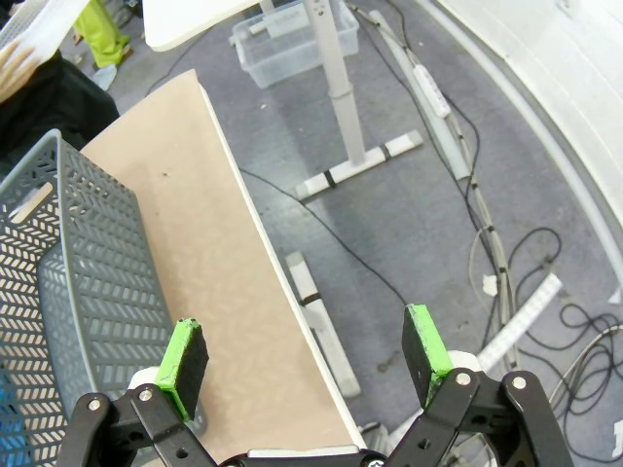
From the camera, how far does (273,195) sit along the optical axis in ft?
4.346

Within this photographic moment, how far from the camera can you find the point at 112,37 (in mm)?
1728

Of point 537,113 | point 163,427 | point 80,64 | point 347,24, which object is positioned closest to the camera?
point 163,427

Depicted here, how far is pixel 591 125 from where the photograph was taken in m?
0.864

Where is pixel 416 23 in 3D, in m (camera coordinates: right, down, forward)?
(0.491, -1.020, 1.387)

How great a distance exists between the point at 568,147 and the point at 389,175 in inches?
28.03

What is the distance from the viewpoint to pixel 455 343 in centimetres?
103.9

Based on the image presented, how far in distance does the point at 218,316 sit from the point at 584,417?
126.3 centimetres

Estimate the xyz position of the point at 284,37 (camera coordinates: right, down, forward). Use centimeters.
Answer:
(-12.8, -100.7, 154.1)

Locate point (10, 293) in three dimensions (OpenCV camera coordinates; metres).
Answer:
(-0.374, 0.063, 0.324)

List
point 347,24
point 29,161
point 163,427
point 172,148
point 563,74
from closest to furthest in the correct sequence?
point 163,427 → point 29,161 → point 172,148 → point 563,74 → point 347,24

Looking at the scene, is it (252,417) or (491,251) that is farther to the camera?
(491,251)

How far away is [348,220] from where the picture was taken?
1228mm

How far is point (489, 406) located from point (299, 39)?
1763mm

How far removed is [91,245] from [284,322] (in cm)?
17.0

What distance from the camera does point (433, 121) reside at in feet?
4.069

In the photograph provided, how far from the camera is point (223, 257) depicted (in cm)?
31.8

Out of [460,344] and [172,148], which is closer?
[172,148]

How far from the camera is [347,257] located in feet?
3.927

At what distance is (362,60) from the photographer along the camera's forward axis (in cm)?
139.8

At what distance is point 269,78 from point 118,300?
141.3 cm

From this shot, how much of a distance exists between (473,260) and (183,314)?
3.332 feet
